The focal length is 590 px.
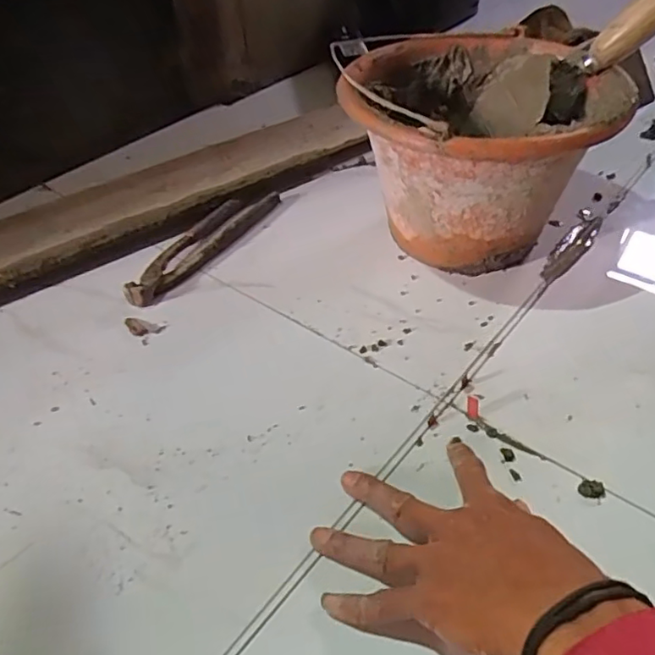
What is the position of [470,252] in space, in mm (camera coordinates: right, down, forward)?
(136, -71, 557)

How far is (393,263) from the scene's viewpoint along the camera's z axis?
0.604 meters

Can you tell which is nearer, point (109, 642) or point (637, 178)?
point (109, 642)

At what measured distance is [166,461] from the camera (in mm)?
437

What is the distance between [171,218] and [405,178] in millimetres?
275

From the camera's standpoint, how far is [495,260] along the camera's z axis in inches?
22.42

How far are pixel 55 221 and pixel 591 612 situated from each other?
2.104 feet

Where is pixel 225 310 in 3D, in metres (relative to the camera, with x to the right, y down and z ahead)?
(-0.098, -0.017, 0.561)

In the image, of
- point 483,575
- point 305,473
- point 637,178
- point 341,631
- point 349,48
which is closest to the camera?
point 483,575

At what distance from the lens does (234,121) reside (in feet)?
3.076

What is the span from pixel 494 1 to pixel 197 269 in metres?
1.192

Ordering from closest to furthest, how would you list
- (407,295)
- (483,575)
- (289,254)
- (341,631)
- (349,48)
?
(483,575) → (341,631) → (407,295) → (289,254) → (349,48)

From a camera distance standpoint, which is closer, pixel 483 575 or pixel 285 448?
pixel 483 575

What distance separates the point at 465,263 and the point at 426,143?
0.503ft

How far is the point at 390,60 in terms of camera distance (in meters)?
0.601

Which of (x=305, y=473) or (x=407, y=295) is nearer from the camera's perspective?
(x=305, y=473)

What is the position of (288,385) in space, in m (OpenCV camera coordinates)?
(-0.032, 0.048, 0.486)

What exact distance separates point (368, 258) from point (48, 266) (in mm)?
324

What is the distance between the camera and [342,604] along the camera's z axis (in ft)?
1.131

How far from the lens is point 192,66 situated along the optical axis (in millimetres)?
1046

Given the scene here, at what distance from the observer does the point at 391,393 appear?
0.475 m

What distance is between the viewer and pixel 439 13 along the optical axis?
1.118m

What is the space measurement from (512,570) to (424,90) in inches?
20.13
